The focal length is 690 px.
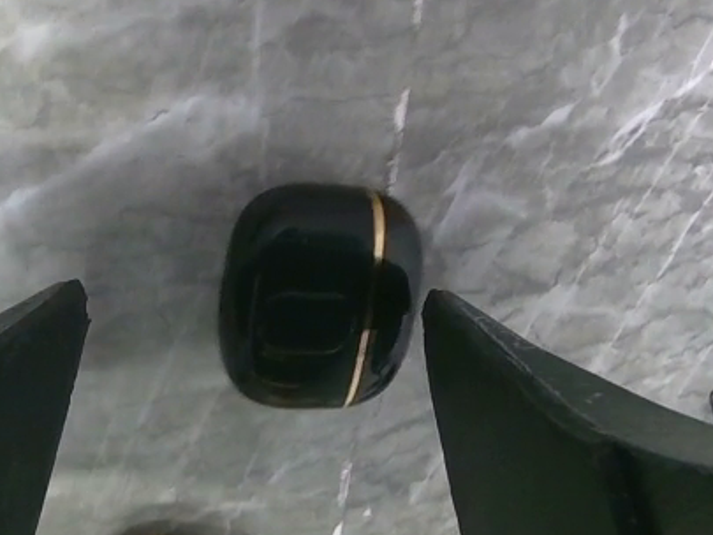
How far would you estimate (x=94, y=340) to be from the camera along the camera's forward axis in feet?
0.521

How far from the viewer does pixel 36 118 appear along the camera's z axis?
0.135 meters

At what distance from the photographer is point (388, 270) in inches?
5.93

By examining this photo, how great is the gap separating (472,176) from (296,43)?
0.056 meters

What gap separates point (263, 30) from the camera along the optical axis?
14.3cm

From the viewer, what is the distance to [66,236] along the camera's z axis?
0.482 feet

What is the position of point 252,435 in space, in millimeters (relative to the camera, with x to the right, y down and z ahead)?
(-28, 44, 184)

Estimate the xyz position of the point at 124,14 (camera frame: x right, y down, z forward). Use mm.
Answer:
(-47, -51, 133)

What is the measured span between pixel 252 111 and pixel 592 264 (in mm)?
104

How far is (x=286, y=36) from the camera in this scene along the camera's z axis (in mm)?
145

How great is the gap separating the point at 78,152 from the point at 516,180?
10.6 centimetres

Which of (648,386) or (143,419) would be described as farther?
(648,386)

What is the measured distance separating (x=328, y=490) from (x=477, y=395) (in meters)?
0.100

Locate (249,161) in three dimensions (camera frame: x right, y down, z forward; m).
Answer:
(-0.024, -0.024, 0.154)

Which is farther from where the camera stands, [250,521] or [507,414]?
[250,521]

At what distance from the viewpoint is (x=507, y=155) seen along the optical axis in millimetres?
174

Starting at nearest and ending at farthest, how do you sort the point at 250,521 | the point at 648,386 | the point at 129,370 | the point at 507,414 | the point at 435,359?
the point at 507,414
the point at 435,359
the point at 129,370
the point at 250,521
the point at 648,386

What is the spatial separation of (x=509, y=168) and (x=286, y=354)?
7.4 cm

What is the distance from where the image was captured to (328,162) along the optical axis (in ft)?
0.525

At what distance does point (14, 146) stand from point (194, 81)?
0.040m

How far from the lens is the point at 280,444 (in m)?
0.188

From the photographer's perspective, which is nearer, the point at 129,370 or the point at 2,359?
the point at 2,359

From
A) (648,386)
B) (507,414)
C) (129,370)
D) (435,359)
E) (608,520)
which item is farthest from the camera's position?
(648,386)
